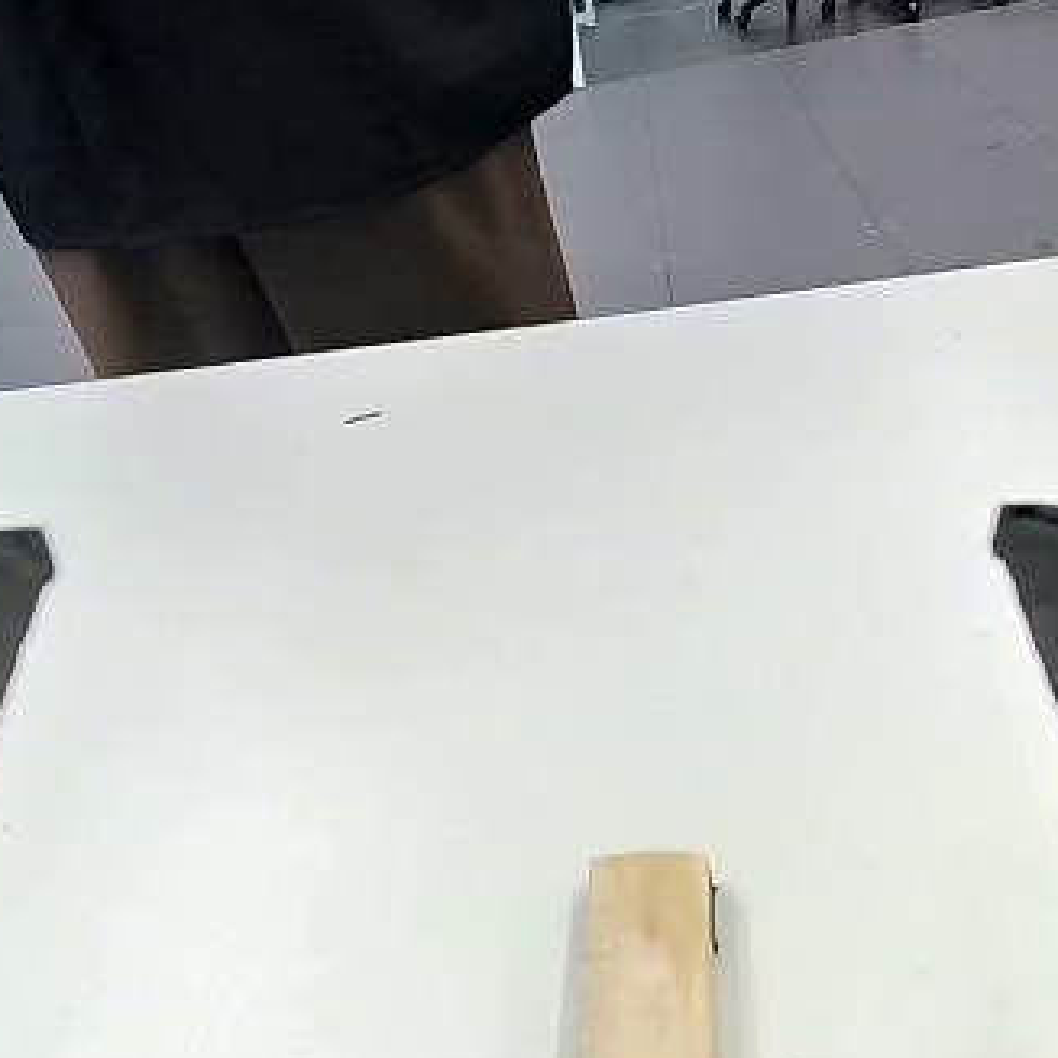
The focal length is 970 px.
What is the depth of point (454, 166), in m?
0.60
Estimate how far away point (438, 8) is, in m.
0.56
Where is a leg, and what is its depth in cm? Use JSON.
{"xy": [457, 260], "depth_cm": 64.5}
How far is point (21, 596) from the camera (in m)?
0.09
